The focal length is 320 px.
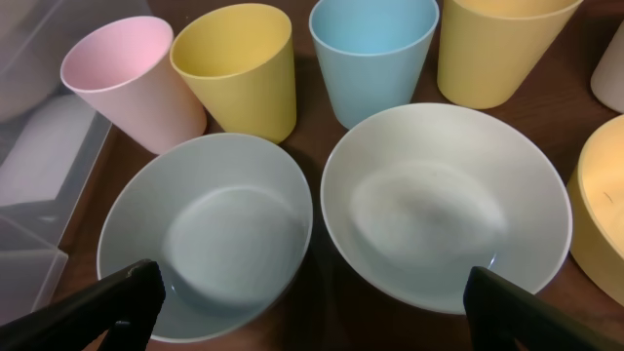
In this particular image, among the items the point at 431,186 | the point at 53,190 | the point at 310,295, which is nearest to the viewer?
the point at 310,295

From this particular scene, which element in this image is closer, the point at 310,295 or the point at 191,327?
the point at 191,327

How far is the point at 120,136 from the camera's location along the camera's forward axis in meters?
0.285

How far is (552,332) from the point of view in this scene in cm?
6.2

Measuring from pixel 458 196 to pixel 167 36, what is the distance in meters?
0.228

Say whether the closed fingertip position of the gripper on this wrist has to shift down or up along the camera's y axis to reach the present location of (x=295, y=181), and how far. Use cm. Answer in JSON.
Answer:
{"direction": "up", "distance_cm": 3.0}

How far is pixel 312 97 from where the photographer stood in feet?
0.911

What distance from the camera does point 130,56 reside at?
24.1cm

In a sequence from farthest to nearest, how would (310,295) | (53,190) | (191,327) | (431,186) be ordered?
1. (53,190)
2. (431,186)
3. (310,295)
4. (191,327)

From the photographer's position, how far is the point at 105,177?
260 mm

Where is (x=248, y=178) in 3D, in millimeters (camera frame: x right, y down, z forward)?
(-44, 3, 229)

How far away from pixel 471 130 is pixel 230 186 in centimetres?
16.7

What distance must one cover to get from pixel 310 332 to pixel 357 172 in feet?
0.331

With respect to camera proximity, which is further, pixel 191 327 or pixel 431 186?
pixel 431 186

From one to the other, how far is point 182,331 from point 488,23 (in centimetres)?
23.3

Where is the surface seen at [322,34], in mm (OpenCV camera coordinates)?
(9, -94, 213)

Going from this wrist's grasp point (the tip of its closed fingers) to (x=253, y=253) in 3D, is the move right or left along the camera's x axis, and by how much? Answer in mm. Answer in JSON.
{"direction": "left", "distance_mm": 36}

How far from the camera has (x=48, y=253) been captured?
225 millimetres

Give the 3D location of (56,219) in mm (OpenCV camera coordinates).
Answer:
(-194, 35, 240)

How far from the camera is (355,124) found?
24.0cm

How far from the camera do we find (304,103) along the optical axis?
0.274m

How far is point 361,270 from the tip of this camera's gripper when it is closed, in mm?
61

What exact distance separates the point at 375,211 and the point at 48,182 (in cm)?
26.7

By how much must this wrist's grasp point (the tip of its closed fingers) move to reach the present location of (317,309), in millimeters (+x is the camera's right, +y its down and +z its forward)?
(5, 44, 88)

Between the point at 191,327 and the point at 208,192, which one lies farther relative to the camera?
the point at 208,192

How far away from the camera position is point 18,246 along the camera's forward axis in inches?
9.02

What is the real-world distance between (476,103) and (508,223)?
0.102 m
